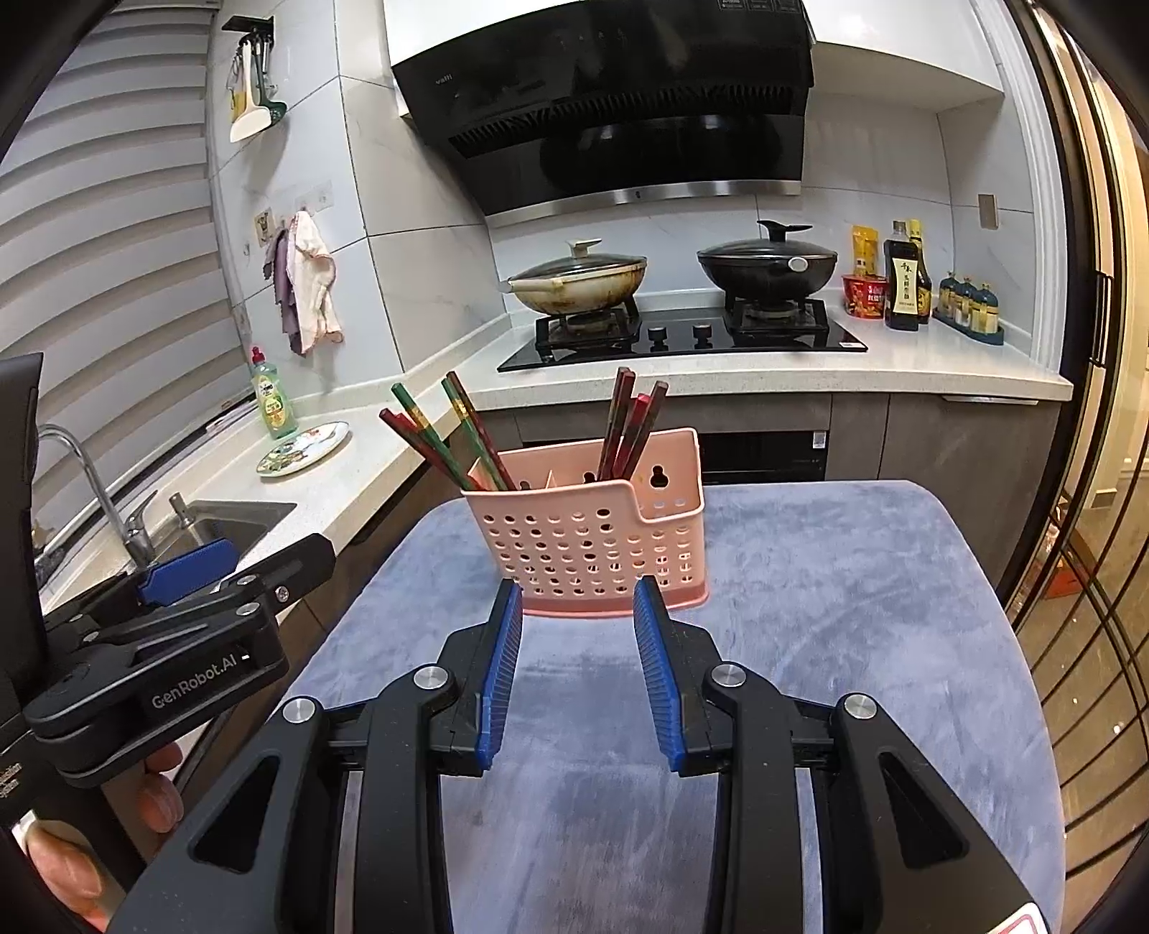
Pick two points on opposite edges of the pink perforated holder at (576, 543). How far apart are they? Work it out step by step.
Actual size: about 17.8 cm
Edge pixels: (487, 543), (702, 515)
Size in the image = sqrt((702 - 487)^2 + (543 - 515)^2) = 217 px
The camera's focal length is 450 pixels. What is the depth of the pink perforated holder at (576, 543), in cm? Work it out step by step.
Depth = focal length * actual size / size in the image = 450 * 17.8 / 217 = 36.9 cm
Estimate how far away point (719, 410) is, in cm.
74.7
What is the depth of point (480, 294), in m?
1.16
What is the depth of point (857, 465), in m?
0.73
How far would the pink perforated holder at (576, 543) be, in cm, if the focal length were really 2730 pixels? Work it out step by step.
Depth = focal length * actual size / size in the image = 2730 * 17.8 / 217 = 223.9 cm
